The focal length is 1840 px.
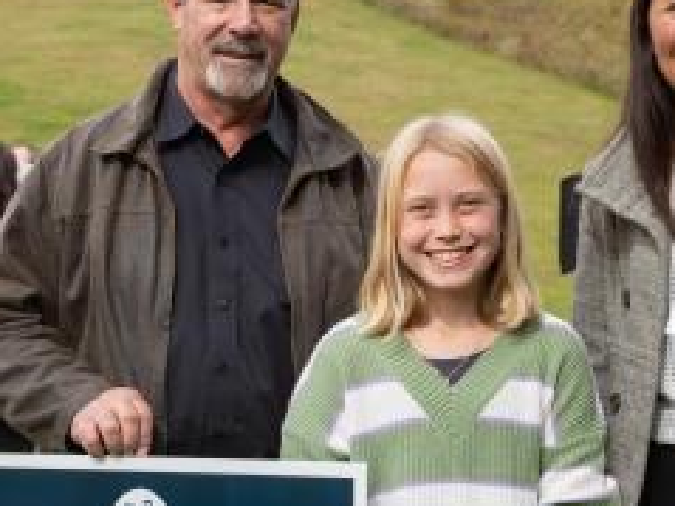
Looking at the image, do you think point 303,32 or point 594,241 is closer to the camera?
point 594,241

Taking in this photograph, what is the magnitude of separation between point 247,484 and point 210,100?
32.4 inches

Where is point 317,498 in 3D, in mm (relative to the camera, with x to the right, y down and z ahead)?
(-35, 432, 3231)

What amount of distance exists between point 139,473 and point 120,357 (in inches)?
14.3

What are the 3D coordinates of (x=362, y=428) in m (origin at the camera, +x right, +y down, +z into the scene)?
(0.04, 0.31, 3.25)

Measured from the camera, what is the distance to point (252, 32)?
3.60 m

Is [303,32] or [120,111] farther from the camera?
[303,32]

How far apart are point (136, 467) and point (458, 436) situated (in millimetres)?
603

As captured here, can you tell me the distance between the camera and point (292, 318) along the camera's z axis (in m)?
3.65

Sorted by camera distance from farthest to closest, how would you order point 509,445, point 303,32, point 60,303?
1. point 303,32
2. point 60,303
3. point 509,445

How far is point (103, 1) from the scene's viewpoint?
1973 inches

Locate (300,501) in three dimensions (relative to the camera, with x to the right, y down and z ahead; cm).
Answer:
(-7, 44, 325)

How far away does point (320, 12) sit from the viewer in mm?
48307

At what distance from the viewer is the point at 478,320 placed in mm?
3333

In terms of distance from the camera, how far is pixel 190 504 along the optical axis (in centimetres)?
334

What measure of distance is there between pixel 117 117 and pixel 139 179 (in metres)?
0.16

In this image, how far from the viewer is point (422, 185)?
3272mm

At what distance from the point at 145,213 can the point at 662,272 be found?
1.03 m

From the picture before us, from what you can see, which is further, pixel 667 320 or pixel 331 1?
pixel 331 1

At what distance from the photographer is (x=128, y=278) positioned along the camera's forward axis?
3.65 m

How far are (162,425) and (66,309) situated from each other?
33 centimetres

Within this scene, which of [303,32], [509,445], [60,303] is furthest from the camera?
[303,32]

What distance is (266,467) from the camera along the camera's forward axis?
3278mm
